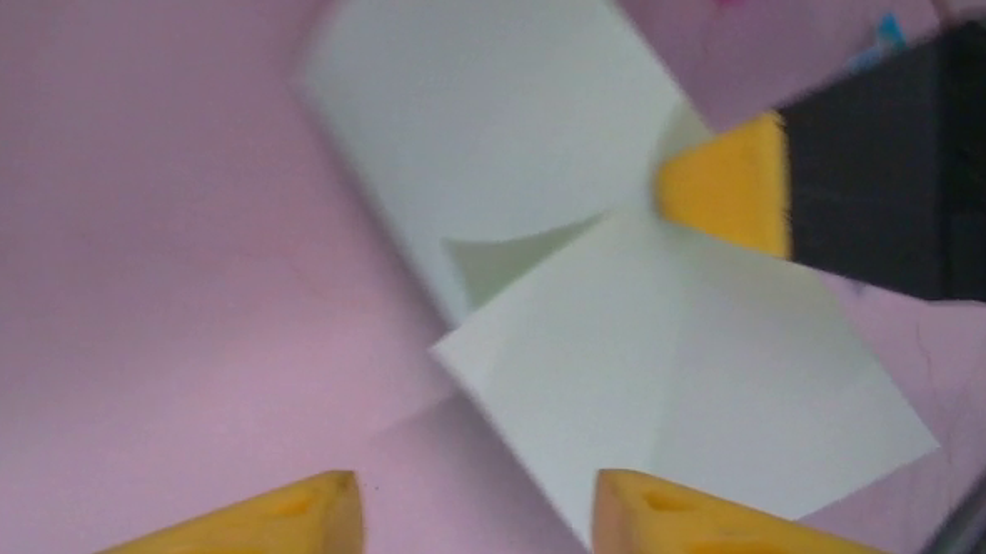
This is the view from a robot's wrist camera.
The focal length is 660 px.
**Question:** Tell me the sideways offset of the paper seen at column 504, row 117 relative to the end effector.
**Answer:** right 0.3 inches

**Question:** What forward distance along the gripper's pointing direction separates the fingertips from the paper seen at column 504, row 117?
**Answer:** 4.9 inches

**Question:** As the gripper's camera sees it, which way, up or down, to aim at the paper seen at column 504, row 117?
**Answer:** up

